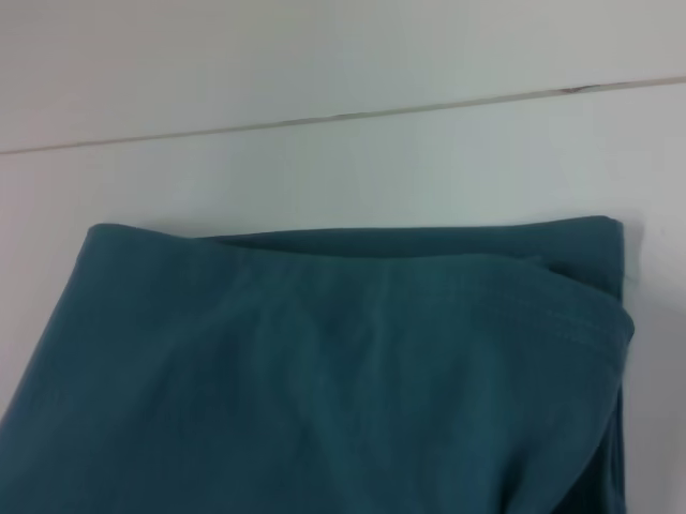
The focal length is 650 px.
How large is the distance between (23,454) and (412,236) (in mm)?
177

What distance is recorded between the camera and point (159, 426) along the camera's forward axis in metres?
0.241

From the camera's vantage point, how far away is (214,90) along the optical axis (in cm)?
37.7

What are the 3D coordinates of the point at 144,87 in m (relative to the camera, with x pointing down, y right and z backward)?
(-0.107, -0.126, -0.403)

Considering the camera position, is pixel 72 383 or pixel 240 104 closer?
pixel 72 383

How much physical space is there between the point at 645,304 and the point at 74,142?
0.335 m

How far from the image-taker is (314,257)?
275 mm

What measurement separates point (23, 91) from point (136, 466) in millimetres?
326

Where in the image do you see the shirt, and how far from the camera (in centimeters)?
(323, 387), 23.5 centimeters

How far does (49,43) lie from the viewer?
0.469 m

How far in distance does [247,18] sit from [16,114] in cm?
17.5

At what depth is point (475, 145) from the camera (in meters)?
0.292

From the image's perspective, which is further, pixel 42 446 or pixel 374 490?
pixel 42 446

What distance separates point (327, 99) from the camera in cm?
34.0

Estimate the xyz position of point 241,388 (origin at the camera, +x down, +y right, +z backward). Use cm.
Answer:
(4.8, -4.0, -24.4)

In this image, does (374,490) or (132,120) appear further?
(132,120)

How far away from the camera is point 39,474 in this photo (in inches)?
9.58

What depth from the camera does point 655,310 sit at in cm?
23.0
